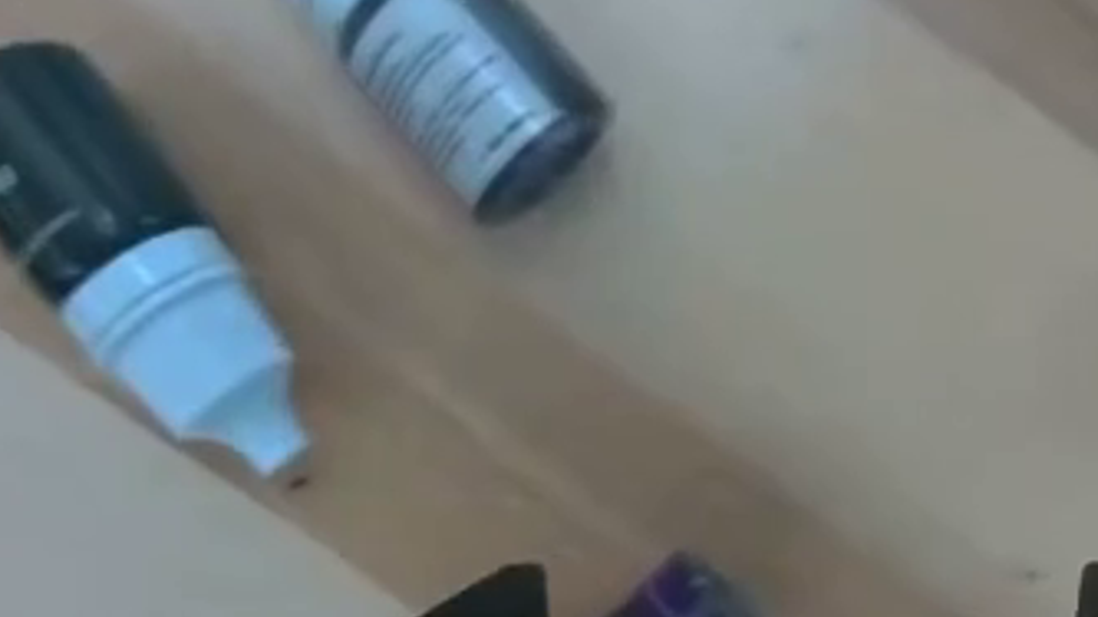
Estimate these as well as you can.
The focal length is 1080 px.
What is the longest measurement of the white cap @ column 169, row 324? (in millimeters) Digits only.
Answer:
26
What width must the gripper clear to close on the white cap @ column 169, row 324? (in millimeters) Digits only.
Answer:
15
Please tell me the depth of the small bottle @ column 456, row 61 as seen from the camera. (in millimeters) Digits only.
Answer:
104
